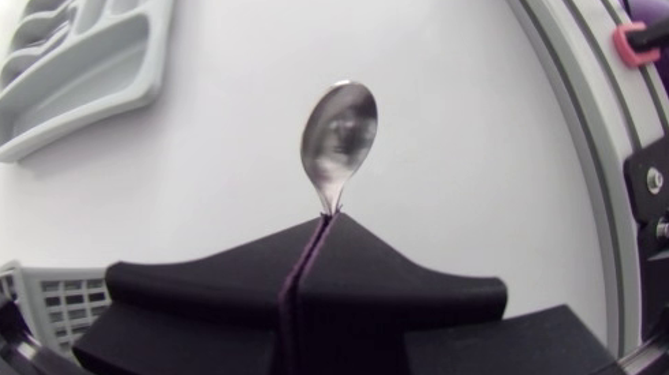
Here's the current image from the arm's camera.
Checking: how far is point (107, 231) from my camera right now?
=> 204 mm
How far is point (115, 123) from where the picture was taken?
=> 215 mm
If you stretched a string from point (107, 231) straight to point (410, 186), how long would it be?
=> 235 mm
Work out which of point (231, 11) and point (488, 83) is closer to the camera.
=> Point (488, 83)
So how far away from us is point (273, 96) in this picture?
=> 192 mm
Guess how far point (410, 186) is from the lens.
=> 171 mm
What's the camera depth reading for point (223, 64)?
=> 202 mm
